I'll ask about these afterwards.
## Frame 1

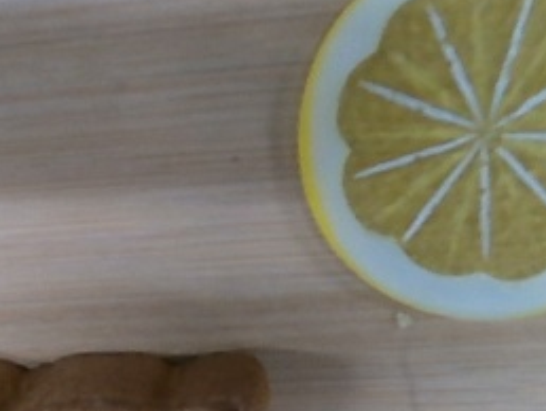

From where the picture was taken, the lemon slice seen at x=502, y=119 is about 13.0 cm away.
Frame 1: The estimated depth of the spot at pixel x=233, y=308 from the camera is 14.0 cm.
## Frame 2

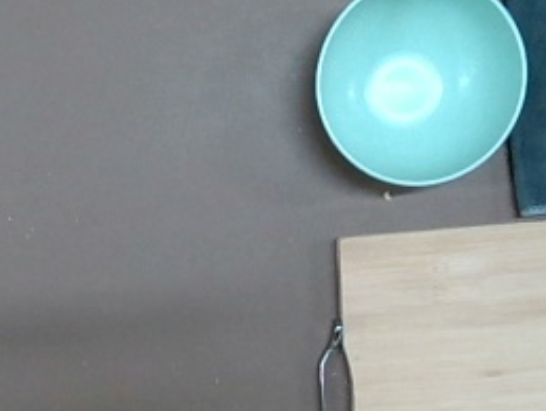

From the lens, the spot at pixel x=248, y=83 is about 60.7 cm away.
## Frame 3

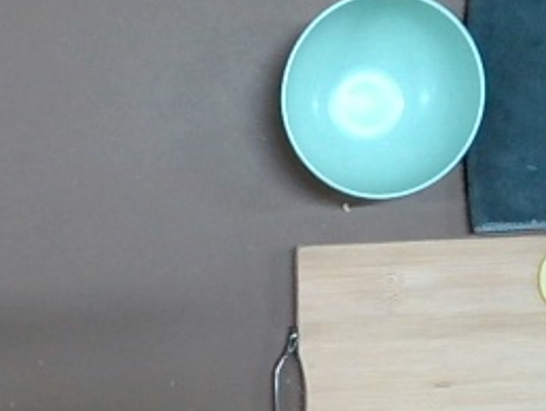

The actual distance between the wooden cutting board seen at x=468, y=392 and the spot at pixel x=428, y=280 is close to 9.1 cm.
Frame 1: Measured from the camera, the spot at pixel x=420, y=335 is 14.2 cm away.
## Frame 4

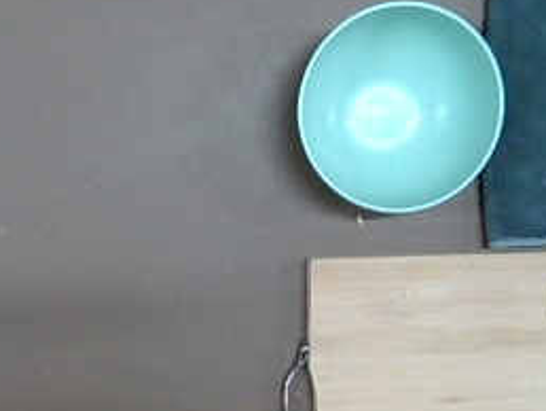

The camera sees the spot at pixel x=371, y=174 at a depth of 59.6 cm.
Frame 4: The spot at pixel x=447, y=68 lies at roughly 59.1 cm from the camera.
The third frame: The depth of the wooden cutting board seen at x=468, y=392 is 62.3 cm.
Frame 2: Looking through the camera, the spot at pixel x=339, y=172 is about 61.2 cm away.
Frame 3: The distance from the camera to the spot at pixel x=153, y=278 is 60.5 cm.
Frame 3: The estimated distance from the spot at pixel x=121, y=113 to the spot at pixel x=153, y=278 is 12.2 cm.
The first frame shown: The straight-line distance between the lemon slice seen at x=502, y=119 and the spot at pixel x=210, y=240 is 4.8 cm.
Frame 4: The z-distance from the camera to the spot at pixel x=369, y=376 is 60.7 cm.
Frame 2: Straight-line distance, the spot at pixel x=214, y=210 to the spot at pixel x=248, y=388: 13.6 cm.
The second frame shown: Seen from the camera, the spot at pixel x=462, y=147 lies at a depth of 58.5 cm.
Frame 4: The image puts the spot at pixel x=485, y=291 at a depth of 61.5 cm.
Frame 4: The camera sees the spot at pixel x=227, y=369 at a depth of 60.4 cm.
